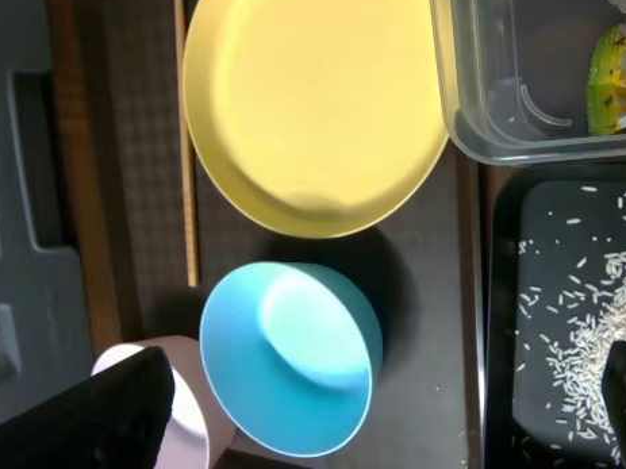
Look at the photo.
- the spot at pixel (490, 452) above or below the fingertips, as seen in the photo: below
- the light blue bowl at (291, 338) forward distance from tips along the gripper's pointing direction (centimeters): 17.5
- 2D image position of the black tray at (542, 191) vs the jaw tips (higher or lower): higher
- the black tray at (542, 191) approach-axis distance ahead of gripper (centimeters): 14.8
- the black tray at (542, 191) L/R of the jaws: right
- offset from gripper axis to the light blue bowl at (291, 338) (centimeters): left: 6.2, down: 13.0
